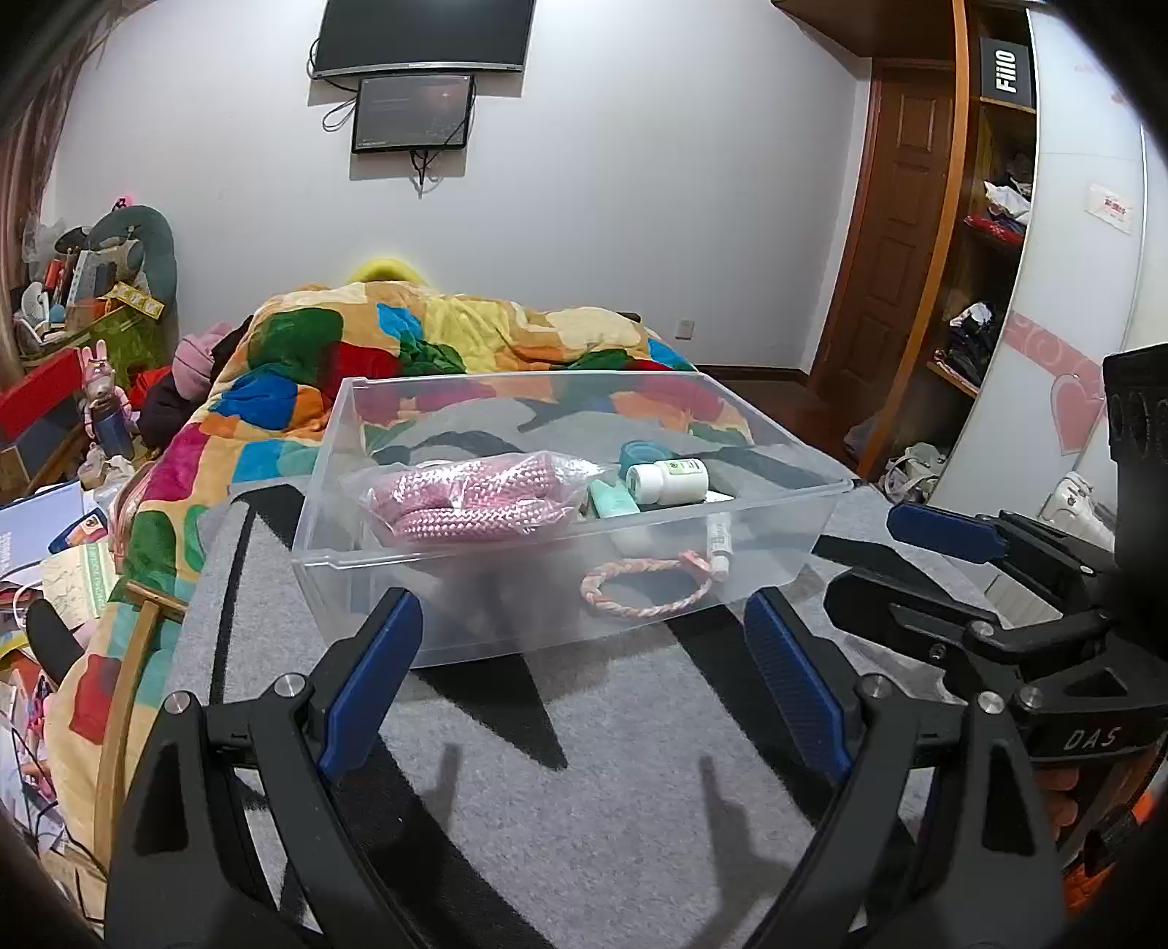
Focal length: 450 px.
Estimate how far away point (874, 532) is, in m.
0.290
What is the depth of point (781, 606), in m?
0.092
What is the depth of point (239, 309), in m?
1.224
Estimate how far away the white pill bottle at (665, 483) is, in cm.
30.0
